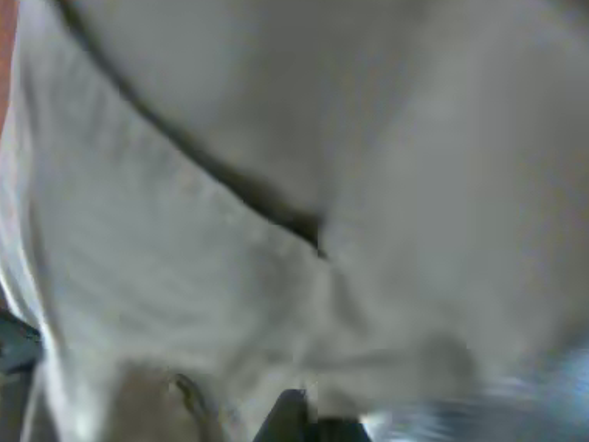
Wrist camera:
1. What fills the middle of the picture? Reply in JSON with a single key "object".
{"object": "greyish-beige fabric"}
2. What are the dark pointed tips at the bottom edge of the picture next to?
The greyish-beige fabric
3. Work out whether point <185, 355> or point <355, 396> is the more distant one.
point <185, 355>
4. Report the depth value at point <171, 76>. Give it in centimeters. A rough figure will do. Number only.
18
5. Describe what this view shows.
A blurry close-up shows greyish-beige fabric, probably a piece of clothing, with a dark slit or fold running diagonally from the upper left toward the middle. Dark pointed tips, likely the gripper's, show at the bottom edge. There is a blurry bluish-white patch at the lower right and a sliver of reddish brown at the upper left.
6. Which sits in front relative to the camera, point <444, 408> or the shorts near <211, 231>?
point <444, 408>
